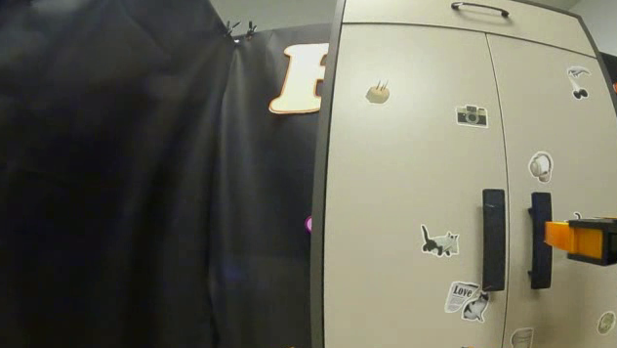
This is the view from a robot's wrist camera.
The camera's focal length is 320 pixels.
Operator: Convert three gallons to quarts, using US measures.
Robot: 12 quarts.
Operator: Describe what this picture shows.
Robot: A pale cabinet decorated with stickers stands beside a black curtain, with an orange and black gripper part reaching in from the right.
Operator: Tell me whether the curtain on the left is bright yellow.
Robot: No, the curtain on the left is black.
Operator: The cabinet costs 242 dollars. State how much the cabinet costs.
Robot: The cabinet costs 242 dollars.
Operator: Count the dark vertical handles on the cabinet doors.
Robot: Two handles.
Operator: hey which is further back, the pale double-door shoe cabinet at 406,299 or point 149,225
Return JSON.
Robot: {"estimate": "point 149,225"}
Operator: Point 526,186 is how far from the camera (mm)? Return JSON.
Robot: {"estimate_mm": 345}
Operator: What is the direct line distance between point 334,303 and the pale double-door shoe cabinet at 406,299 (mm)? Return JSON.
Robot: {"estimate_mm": 92}
